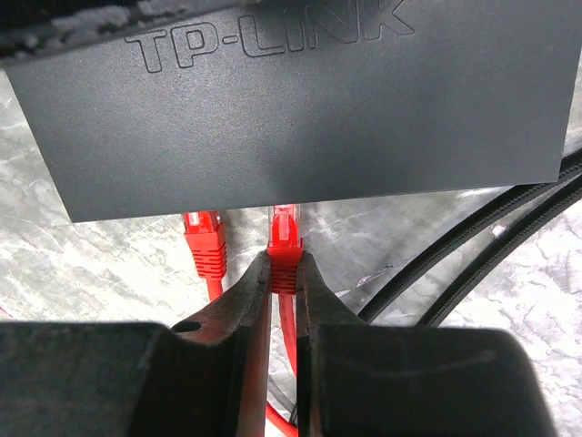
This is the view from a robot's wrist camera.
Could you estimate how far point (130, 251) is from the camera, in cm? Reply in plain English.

Point (130, 251) lies at roughly 16.0 centimetres from the camera.

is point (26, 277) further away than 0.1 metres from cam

Yes

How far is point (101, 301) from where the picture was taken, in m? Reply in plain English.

Measured from the camera, point (101, 301) is 0.175 metres away.

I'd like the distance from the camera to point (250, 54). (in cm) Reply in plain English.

The depth of point (250, 54) is 9.7 centimetres.

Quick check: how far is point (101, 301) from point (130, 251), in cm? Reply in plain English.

The distance from point (101, 301) to point (130, 251) is 3.7 centimetres.

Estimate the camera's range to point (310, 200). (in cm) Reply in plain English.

From the viewpoint of this photo, point (310, 200) is 11.4 centimetres away.

